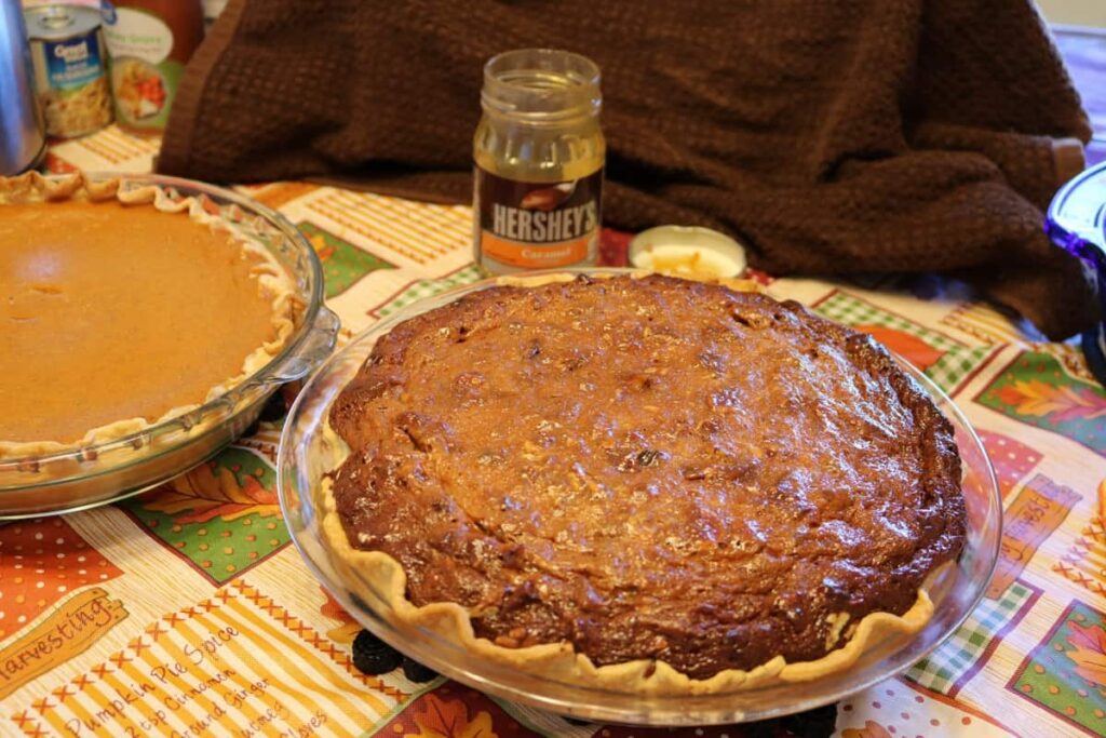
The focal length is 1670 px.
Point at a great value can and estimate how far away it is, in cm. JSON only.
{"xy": [70, 68], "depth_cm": 125.7}
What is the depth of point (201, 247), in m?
1.05
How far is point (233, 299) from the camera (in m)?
1.00
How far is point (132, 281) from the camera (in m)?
1.01
